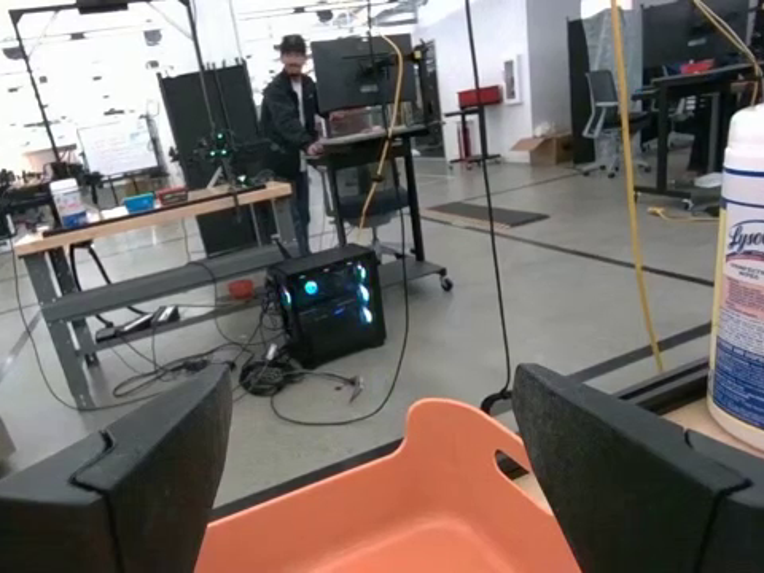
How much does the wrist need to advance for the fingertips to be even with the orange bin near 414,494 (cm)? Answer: 16.2
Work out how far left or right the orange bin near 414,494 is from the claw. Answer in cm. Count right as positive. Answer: +4.7
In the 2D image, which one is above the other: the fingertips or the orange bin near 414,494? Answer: the fingertips
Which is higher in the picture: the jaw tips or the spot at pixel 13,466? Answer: the jaw tips
